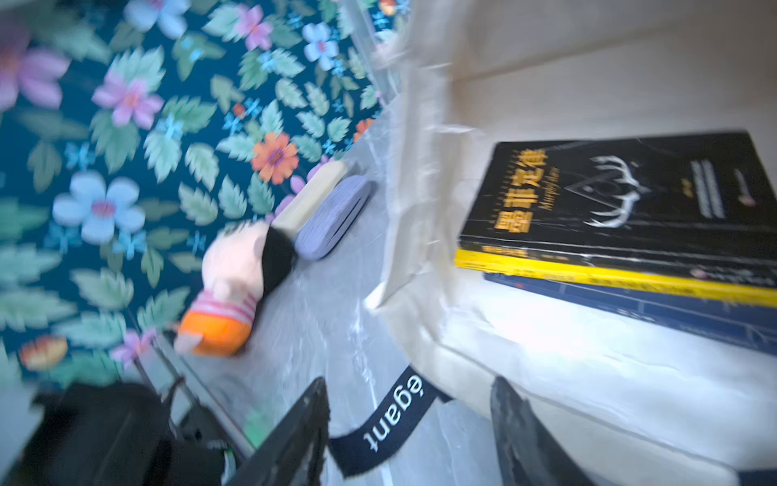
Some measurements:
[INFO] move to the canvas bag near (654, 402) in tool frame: right: 160mm, down: 78mm, forward: 50mm
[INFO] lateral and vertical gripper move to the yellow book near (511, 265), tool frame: right: 95mm, down: 39mm
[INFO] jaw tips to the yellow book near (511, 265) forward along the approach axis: 140mm
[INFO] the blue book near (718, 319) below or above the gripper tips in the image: above
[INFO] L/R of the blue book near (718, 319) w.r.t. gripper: right
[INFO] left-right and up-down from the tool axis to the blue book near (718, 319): right: 198mm, down: 32mm
